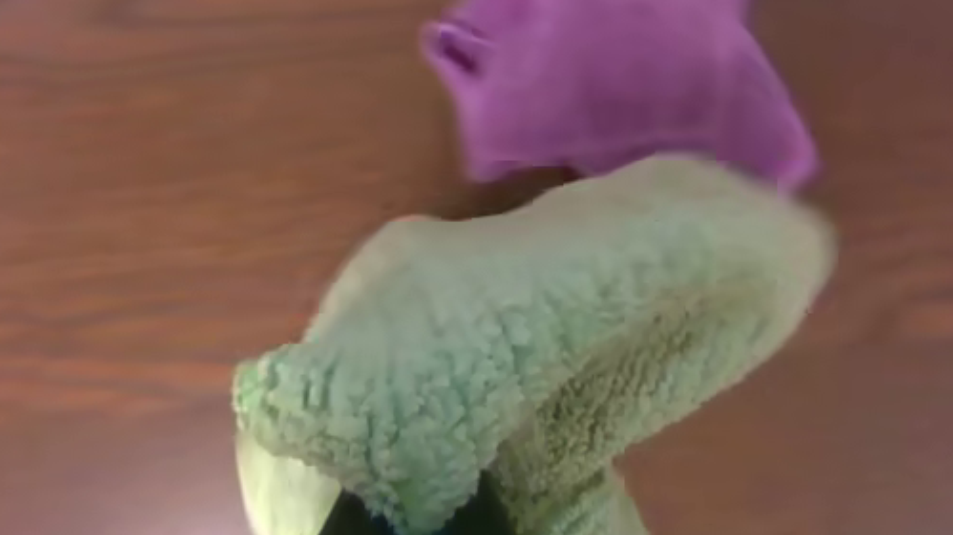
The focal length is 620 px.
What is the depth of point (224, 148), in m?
0.364
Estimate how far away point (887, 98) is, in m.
0.327
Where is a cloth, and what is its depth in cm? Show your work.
Position in the image: (594, 52)
Edge pixels: (424, 44), (762, 54)
Size in pixels = √((762 - 424)² + (54 - 44)²) = 338 px
Physical size ≈ 17.2 cm
Depth = focal length × physical size / size in pixels = 620 × 17.2 / 338 = 31.6 cm
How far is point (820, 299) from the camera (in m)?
0.314
